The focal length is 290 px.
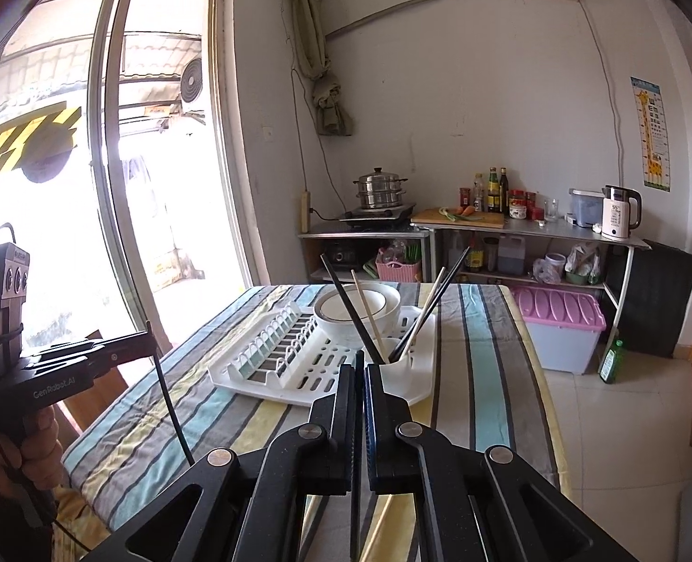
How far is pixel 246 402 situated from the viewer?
1.345 feet

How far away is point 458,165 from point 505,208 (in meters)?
0.366

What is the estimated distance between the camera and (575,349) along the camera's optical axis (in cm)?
106.0

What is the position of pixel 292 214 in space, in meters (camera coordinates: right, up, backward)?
(-0.296, 0.370, -1.572)

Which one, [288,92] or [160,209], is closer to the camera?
[288,92]

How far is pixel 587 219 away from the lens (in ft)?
3.495

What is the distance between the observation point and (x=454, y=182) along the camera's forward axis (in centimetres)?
156.3

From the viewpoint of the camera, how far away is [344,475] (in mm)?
63

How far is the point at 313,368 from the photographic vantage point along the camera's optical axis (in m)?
0.469

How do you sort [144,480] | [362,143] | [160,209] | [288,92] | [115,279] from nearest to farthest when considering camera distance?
[144,480] < [115,279] < [288,92] < [362,143] < [160,209]

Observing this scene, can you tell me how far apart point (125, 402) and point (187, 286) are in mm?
3293

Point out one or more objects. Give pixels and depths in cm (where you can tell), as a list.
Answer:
- white bowl (358, 310)
- white cup (401, 364): 35.5 cm
- white dish rack (262, 360): 50.4 cm
- purple-lidded box (563, 323): 105.6 cm

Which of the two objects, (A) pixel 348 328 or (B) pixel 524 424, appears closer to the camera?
(B) pixel 524 424

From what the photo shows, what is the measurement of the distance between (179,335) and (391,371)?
92.39 inches

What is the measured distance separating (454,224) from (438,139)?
66.6 cm

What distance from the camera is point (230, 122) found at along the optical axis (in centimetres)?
121.7

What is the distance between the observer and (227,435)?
346 mm

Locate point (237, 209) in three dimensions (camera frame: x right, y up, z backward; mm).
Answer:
(-547, 365, -1368)
